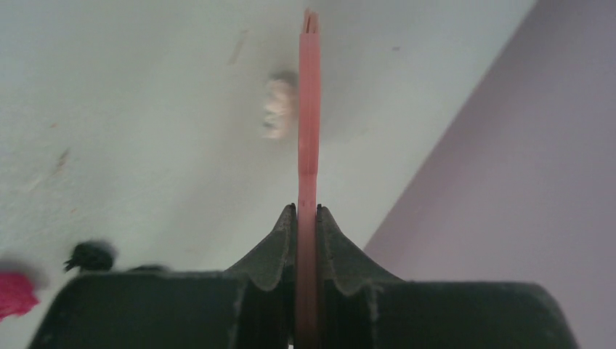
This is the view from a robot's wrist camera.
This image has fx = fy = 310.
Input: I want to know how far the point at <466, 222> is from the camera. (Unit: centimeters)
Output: 34.3cm
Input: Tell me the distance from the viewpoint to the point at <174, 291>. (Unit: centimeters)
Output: 3.2cm
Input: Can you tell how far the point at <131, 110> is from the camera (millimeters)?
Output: 211mm
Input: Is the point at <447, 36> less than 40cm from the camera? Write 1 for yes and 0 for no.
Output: 1
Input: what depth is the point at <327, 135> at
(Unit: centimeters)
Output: 29.0cm
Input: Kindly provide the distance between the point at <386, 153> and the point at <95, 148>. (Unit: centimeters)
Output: 25.9cm
